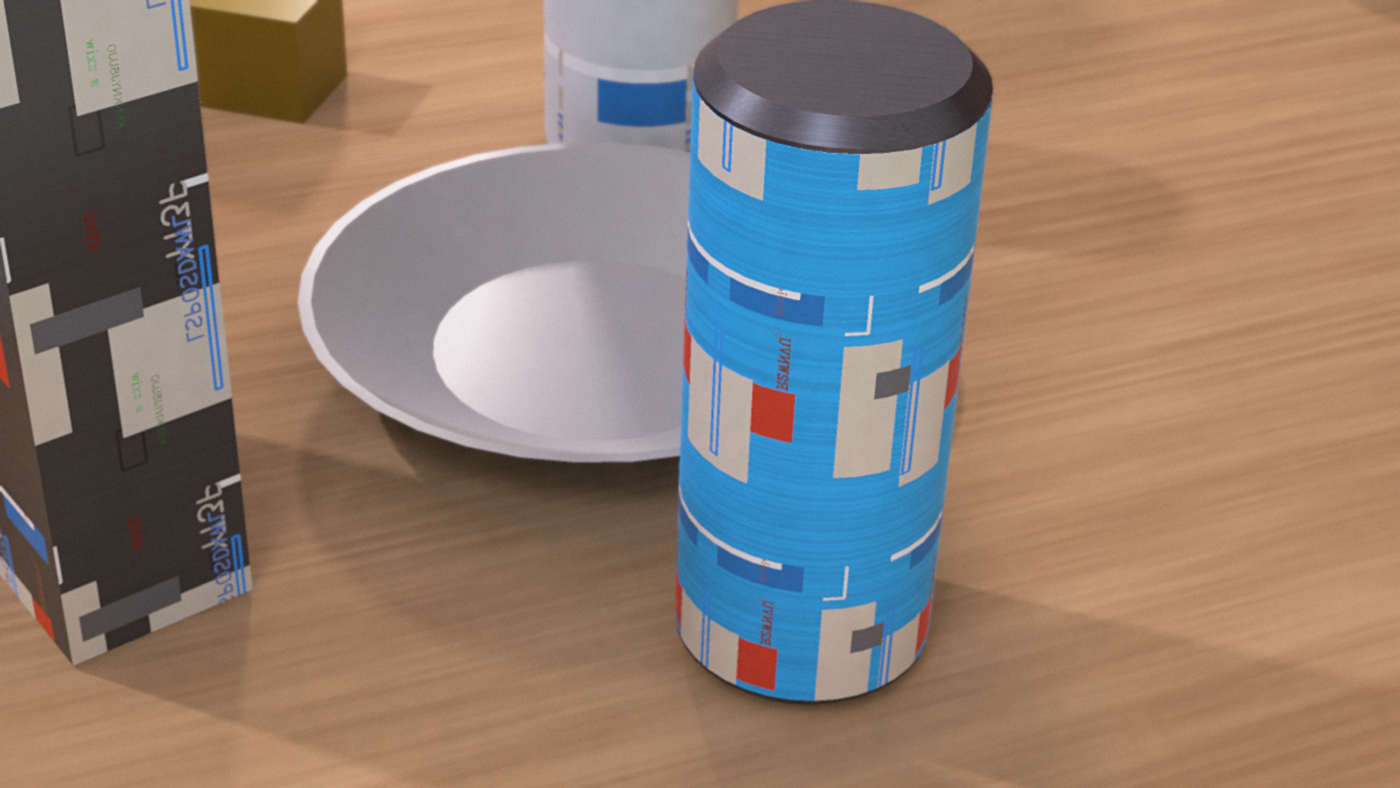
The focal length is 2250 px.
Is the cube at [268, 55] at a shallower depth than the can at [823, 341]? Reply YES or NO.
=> NO.
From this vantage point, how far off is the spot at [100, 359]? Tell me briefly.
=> Roughly 42.4cm from the viewpoint.
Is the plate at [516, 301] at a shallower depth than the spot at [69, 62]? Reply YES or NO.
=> NO.
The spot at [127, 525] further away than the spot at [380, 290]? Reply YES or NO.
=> NO.
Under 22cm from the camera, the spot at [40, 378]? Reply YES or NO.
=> NO.
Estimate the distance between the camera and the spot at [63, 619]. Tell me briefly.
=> Somewhere near 45.0cm.
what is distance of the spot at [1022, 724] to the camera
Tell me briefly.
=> About 45.2cm.
